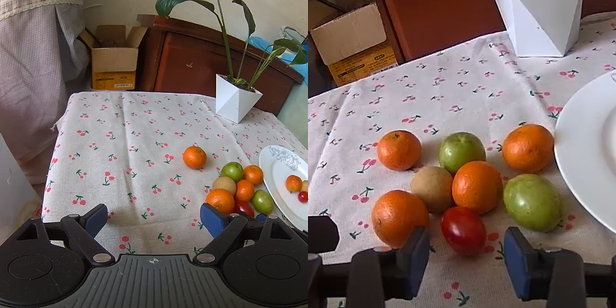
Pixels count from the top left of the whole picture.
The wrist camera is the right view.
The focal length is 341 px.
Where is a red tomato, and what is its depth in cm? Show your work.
Location: (463, 230)
Edge pixels: (452, 207), (476, 254)
Apparent span = sqrt((476 - 452)^2 + (254 - 207)^2) = 53 px
Physical span ≈ 2.7 cm
Depth = focal length * physical span / apparent span = 341 * 2.7 / 53 = 17.4 cm
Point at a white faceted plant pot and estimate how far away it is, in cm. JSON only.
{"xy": [540, 19], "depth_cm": 31.3}
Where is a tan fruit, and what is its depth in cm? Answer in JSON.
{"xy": [433, 189], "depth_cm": 18.8}
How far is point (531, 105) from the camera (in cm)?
26.7
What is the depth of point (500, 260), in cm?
16.2
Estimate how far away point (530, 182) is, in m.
0.167
